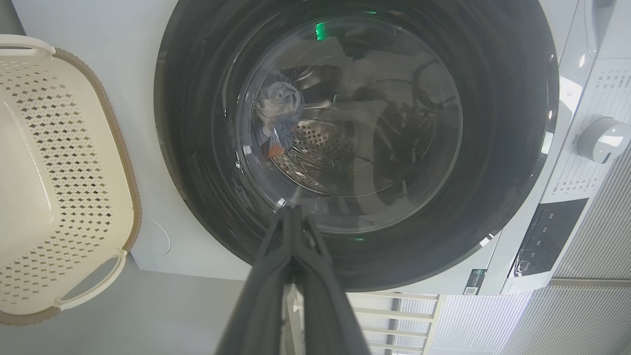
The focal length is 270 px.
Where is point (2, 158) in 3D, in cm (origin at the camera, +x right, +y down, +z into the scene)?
(-43.2, -2.5, 33.1)

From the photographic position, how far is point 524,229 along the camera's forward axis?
0.367 metres

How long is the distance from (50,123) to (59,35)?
0.123 m

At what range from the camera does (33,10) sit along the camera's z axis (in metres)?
0.312

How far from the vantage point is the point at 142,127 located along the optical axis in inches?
14.90

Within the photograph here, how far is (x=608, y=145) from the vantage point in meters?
0.287

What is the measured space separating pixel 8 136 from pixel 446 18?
0.581 metres

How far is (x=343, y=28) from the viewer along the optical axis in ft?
1.013

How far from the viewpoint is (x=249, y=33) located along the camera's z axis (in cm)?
28.6

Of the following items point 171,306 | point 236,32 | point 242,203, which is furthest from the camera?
point 171,306

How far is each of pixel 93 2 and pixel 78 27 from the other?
0.044m

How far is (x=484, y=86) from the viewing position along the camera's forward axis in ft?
0.978

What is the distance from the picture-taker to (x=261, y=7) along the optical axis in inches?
10.63

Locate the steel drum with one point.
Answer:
(323, 148)

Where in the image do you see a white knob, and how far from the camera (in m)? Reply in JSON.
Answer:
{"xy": [604, 139], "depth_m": 0.286}

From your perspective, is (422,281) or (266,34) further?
(422,281)

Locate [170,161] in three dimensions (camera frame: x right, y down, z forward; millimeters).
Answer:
(-198, -22, 360)

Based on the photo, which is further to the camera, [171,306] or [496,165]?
[171,306]

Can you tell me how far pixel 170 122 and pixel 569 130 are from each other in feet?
1.544
